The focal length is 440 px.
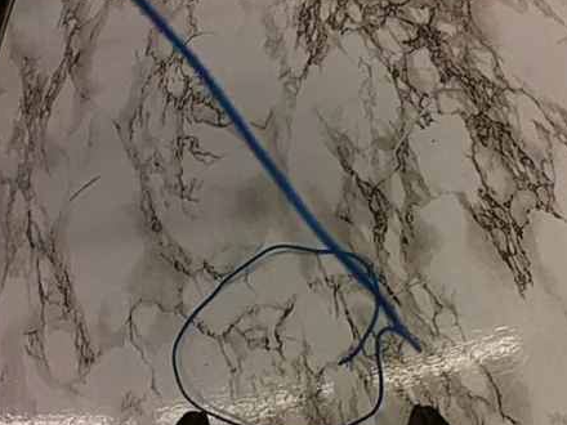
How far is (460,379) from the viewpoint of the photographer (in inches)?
8.52

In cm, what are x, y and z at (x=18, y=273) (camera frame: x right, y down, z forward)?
(-18.9, 4.4, 27.7)

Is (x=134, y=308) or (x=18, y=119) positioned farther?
(x=18, y=119)

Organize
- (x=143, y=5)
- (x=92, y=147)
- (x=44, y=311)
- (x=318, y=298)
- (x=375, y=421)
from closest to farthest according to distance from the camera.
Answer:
(x=375, y=421) < (x=318, y=298) < (x=44, y=311) < (x=92, y=147) < (x=143, y=5)

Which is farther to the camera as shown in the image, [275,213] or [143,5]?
[143,5]

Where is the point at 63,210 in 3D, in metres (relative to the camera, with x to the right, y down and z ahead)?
(-0.156, -0.001, 0.289)

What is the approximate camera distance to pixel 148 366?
24.3 cm

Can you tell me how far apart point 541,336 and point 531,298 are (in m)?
0.024

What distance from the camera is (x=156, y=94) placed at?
31.3cm

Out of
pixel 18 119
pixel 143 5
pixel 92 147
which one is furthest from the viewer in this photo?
pixel 143 5

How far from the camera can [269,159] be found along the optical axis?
279mm

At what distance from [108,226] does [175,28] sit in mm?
171

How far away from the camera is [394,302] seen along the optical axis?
23.7 cm

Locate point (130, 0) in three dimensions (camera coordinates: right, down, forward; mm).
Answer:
(-142, -194, 362)

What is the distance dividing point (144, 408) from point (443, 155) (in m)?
0.237

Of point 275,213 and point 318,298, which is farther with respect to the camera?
point 275,213

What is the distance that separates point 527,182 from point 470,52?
0.108m

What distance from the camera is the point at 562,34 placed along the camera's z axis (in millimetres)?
287

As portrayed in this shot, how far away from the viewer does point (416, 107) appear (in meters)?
0.279

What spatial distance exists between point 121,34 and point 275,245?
0.235m

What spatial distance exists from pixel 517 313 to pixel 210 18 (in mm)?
309

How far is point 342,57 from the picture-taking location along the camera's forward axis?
30.1 cm

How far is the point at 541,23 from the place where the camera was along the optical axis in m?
0.292
